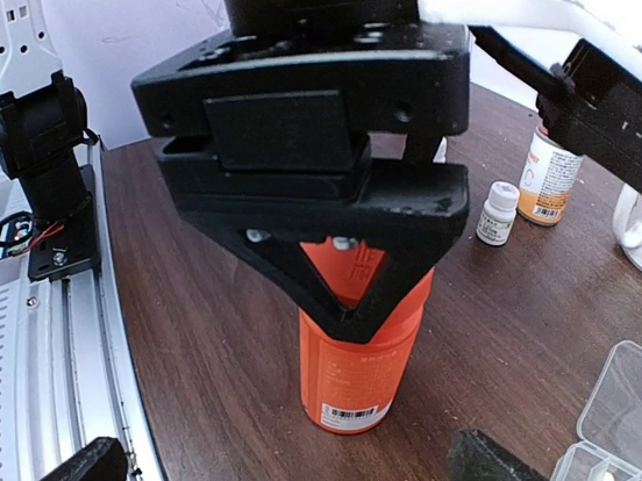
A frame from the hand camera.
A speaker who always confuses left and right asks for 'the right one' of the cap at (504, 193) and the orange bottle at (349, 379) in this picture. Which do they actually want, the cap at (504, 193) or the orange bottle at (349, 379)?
the orange bottle

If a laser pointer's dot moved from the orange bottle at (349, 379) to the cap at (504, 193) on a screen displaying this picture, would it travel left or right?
right

